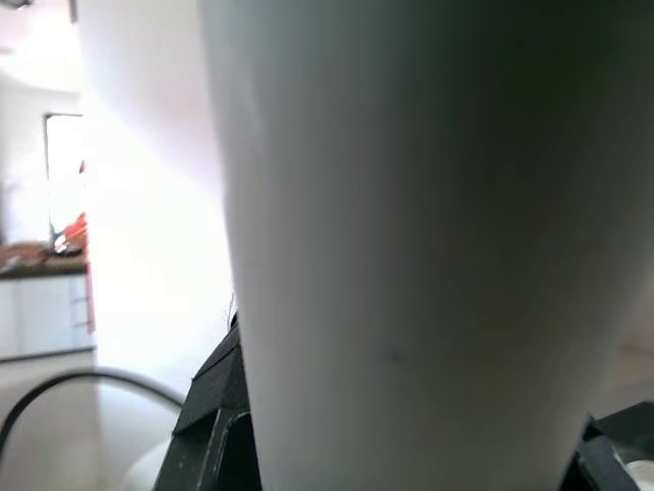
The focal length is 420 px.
Depth of point [429, 348] from the viewer? Roughly is fine.
=> 0.05 meters from the camera.
Tell me the distance between point [259, 229] and point [173, 447]. Roughly is fine.
=> Roughly 0.04 meters.
does the camera sit more than 0.04 meters from point [404, 354]
(yes/no)
=> Yes.
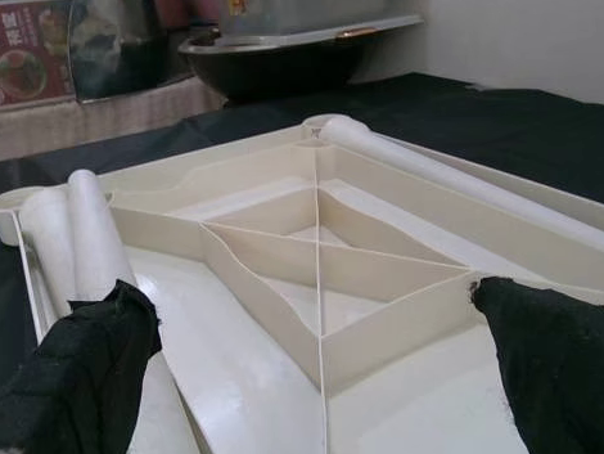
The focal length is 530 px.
Depth of point [572, 367] from the viewer? Roughly is fine.
=> 0.08 meters from the camera.
Tell me the distance between point [549, 444] and point [405, 453]. Roughly is fine.
=> Roughly 0.15 meters.
does the camera sit more than 0.28 meters from point [211, 162]
(yes/no)
=> Yes.
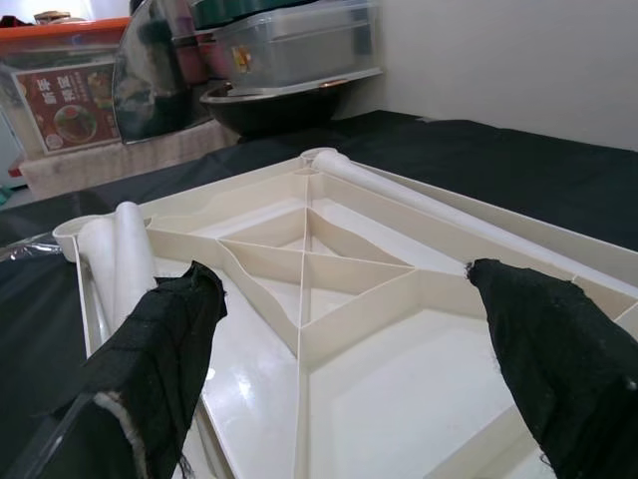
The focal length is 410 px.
Depth of point [564, 424] from the viewer? Roughly is fine.
=> 0.07 meters from the camera.
Tell me the distance between point [619, 316] and point [233, 87]. Roughly is fine.
=> Roughly 0.96 meters.
does the camera sit more than 2.6 meters from point [170, 95]
(yes/no)
=> No.
